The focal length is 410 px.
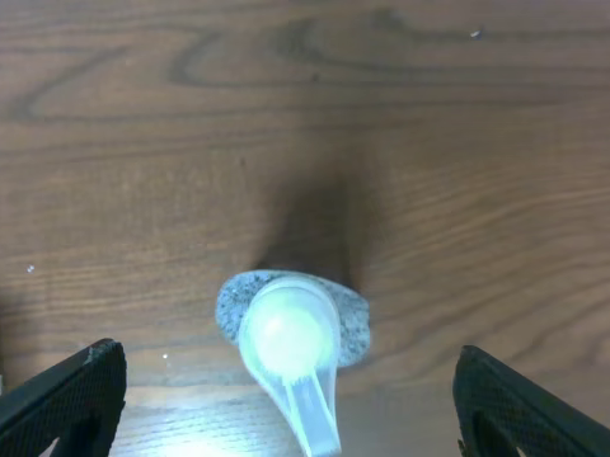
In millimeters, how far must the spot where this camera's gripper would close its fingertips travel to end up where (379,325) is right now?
217

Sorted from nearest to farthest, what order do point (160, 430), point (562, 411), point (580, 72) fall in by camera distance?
point (562, 411) → point (160, 430) → point (580, 72)

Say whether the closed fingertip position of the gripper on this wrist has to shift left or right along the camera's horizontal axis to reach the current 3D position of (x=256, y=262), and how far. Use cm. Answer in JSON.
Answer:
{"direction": "left", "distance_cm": 3.2}

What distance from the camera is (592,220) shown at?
0.31 metres

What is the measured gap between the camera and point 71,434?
2.84 inches

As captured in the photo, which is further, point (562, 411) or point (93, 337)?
point (93, 337)

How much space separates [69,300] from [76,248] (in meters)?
0.04

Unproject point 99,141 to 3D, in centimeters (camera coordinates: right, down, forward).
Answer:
(-16.1, -6.8, 31.5)

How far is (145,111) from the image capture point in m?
0.32

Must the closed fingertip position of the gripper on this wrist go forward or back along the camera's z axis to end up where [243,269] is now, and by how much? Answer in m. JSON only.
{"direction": "forward", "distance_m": 0.211}

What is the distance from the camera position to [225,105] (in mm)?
316

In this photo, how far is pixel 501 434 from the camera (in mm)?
74

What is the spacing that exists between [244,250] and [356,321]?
0.13m

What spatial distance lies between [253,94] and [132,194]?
0.12 meters

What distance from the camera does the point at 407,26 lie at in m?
0.32

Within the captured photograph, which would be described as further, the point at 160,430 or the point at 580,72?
the point at 580,72

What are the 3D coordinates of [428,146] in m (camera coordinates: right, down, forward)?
(0.092, -0.061, 0.313)

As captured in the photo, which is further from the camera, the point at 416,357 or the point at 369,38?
the point at 369,38

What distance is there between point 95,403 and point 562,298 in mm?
317

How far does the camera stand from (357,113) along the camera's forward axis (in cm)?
31.5

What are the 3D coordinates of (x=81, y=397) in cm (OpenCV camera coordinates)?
(-4.2, 3.2, 7.4)

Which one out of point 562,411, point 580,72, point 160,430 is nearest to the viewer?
point 562,411

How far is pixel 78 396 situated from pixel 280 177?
9.81 inches

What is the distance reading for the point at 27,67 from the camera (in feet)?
1.05

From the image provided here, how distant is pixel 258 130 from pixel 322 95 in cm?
5.5

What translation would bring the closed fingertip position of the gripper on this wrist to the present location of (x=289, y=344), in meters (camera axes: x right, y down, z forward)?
(-0.001, 0.006, 0.048)

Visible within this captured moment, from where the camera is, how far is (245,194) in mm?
310
